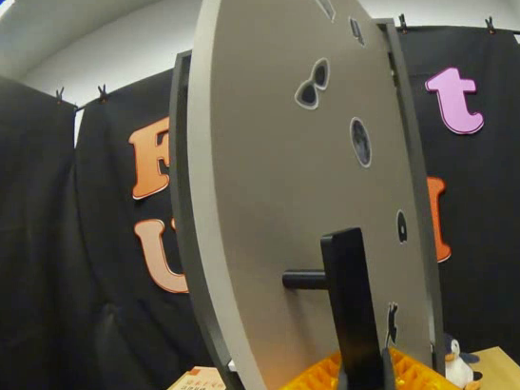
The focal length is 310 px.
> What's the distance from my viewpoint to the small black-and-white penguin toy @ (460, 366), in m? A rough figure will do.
~0.51 metres
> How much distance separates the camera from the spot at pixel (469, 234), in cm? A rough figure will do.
~71 centimetres
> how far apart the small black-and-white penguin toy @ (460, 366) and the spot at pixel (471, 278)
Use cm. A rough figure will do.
~31 centimetres
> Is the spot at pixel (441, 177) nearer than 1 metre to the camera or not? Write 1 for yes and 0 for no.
1
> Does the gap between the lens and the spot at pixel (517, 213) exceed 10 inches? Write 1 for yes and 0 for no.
1
